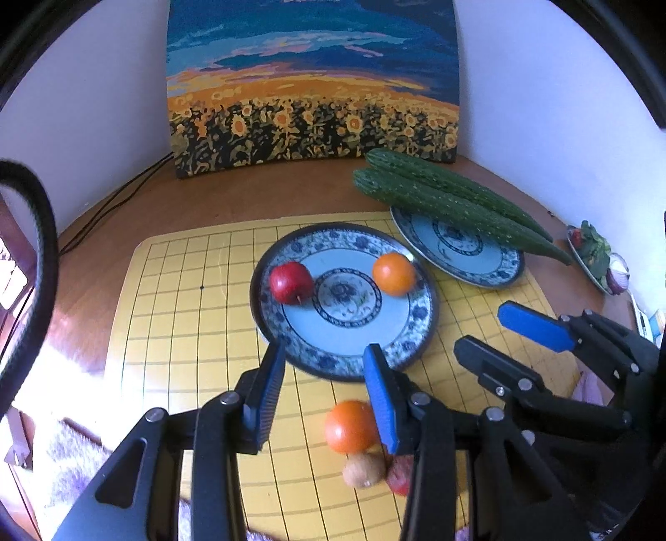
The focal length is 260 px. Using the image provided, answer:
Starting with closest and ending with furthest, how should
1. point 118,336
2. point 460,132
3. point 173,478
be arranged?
point 173,478 → point 118,336 → point 460,132

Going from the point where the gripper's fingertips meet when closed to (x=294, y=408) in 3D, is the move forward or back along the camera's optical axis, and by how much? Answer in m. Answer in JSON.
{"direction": "forward", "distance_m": 0.023}

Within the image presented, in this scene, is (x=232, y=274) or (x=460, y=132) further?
(x=460, y=132)

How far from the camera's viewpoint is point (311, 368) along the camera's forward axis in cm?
15.7

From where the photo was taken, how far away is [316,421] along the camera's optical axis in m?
0.149

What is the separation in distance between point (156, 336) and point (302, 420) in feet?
0.434

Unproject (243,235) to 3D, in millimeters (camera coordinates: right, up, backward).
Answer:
(-79, 48, -244)

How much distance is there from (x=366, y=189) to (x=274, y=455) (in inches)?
9.44

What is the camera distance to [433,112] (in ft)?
1.130

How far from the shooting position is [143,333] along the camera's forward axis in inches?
6.78

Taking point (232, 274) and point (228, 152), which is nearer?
point (232, 274)

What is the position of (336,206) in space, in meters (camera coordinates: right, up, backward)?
(0.017, 0.090, -0.288)

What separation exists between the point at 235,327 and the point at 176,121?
1.016 ft

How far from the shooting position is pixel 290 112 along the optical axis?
30.6 cm

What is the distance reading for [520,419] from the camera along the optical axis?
2.67 inches

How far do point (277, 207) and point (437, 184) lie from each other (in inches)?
7.37

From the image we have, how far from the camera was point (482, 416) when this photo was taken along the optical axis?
2.47 inches

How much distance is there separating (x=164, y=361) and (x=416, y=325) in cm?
19.8

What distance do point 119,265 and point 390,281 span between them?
27.8 centimetres

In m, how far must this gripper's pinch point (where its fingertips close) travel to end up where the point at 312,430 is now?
0.062

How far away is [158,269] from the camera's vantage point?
0.213 metres

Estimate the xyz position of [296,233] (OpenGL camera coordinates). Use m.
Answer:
(-0.024, 0.045, -0.228)

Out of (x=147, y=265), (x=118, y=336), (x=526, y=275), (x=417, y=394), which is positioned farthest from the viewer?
(x=526, y=275)

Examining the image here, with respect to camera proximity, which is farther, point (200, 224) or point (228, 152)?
point (228, 152)

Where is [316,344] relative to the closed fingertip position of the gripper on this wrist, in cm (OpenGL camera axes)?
(-0.4, -0.8, -4.6)

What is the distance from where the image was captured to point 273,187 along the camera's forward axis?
30.7cm

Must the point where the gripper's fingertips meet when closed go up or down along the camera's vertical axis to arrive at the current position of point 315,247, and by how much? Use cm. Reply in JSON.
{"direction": "up", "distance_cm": 6.8}
